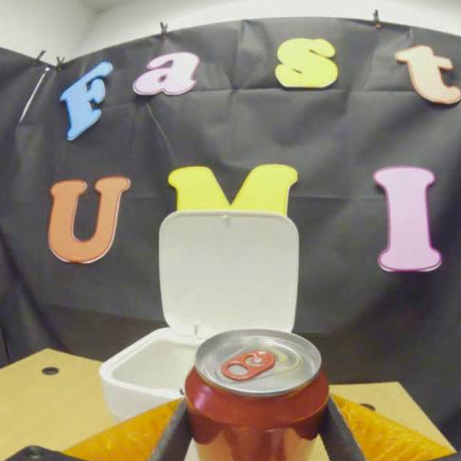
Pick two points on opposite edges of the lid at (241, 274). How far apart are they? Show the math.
True span ≈ 19.8 cm
Edges: (159, 274), (297, 274)
Span in pixels = 297 - 159 = 138 px
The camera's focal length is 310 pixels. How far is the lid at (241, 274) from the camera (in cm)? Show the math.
Distance = focal length × true span / span in pixels = 310 × 19.8 / 138 = 44.5 cm
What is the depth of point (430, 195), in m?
0.689
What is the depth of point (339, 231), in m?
0.755
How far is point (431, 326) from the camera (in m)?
0.731
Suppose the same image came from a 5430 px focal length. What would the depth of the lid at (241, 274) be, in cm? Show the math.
Distance = focal length × true span / span in pixels = 5430 × 19.8 / 138 = 779.1 cm
